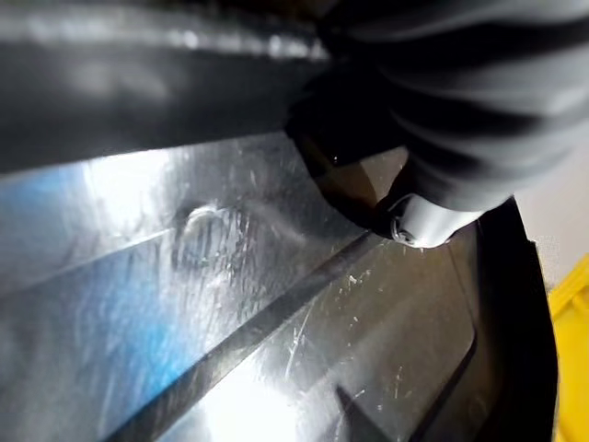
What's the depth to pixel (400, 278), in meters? roughly 0.132 meters
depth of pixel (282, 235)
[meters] roughly 0.102 meters
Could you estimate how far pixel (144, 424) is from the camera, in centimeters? roughly 6.1 centimeters
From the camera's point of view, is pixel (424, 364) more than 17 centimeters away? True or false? false
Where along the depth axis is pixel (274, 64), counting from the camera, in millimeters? roughly 67 millimeters
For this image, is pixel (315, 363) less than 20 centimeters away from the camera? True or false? true
